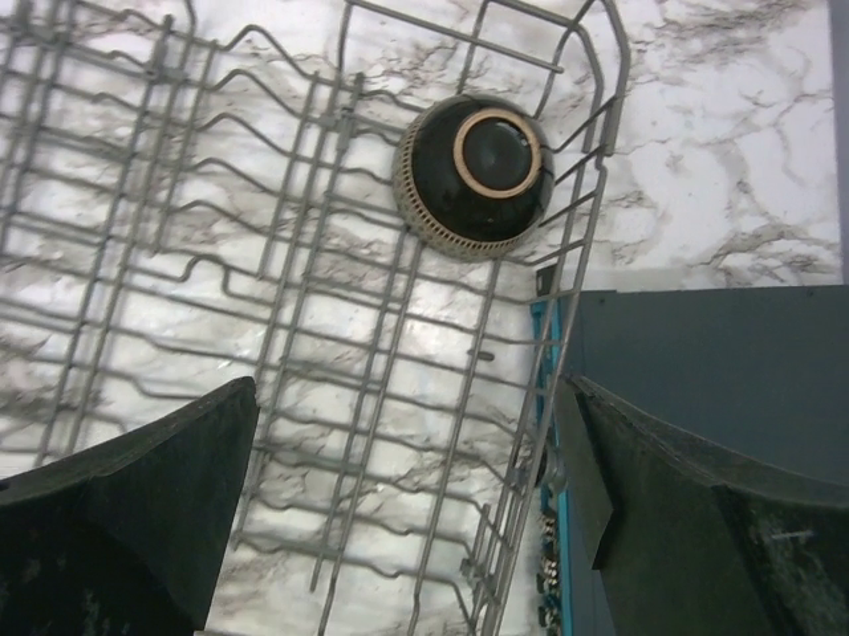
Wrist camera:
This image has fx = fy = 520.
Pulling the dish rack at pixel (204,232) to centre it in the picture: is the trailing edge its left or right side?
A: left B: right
A
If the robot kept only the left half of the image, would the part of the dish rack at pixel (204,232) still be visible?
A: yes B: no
A
